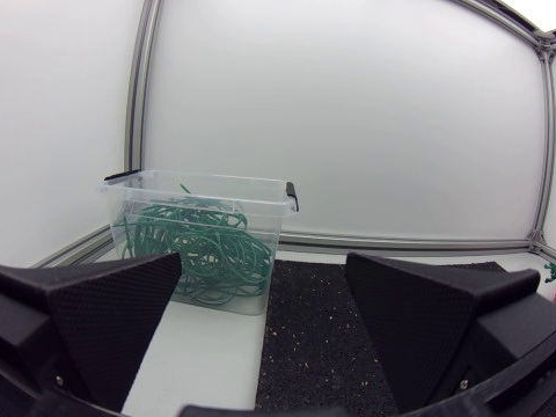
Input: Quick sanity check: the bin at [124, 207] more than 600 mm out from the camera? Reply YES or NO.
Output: NO
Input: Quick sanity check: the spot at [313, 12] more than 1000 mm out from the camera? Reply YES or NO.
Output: NO
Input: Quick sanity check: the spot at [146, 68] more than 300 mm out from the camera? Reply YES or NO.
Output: YES
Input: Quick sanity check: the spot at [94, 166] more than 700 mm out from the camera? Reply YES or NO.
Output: NO
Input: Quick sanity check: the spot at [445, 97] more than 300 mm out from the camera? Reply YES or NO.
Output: YES
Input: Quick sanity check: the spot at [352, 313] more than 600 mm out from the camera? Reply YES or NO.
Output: NO
